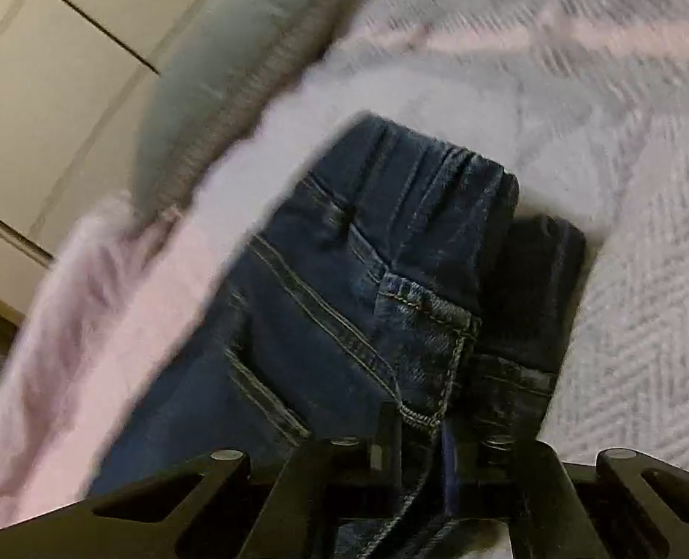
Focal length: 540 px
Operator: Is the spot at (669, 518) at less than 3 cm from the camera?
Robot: No.
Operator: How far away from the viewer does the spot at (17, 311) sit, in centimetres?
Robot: 175.9
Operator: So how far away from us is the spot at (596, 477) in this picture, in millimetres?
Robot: 77
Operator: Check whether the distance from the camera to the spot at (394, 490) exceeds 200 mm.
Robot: No.
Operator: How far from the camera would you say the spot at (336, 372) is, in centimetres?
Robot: 20.1
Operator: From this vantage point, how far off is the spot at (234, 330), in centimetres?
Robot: 25.6
